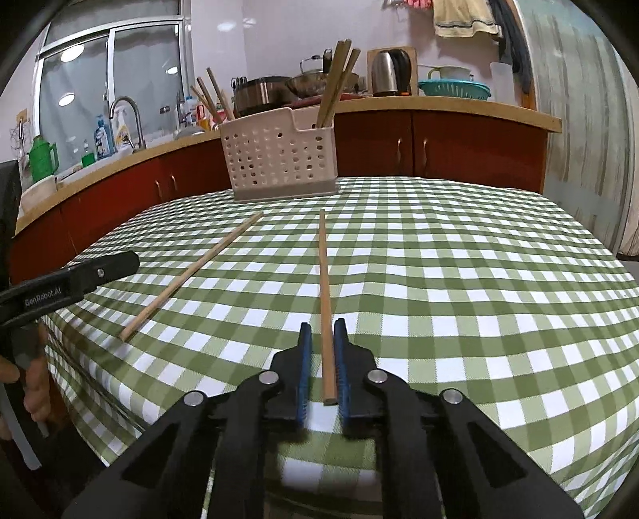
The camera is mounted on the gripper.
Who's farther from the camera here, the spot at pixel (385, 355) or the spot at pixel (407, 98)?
The spot at pixel (407, 98)

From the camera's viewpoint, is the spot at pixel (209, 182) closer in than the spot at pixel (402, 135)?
No

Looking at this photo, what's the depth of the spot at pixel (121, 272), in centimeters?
13.2 cm

